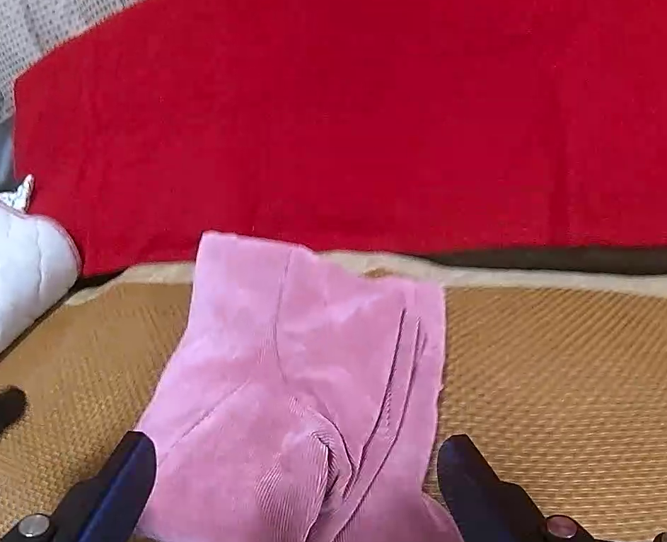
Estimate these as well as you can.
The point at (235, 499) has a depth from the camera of 0.198 metres.
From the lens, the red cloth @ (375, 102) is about 0.552 metres away.
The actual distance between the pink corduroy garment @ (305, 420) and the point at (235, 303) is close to 0.138 metres.
